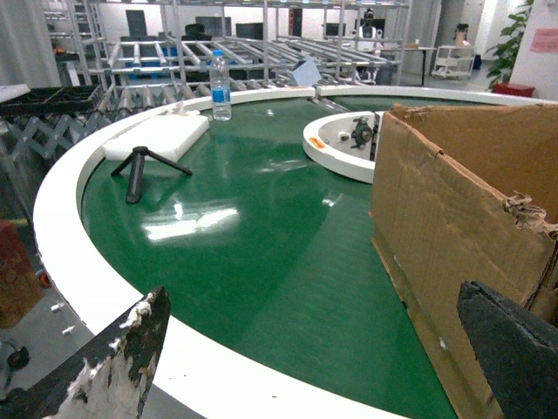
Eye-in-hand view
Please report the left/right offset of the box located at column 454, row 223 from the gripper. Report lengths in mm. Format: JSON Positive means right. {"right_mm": 130}
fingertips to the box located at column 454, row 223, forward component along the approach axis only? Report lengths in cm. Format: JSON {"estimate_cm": 16.9}
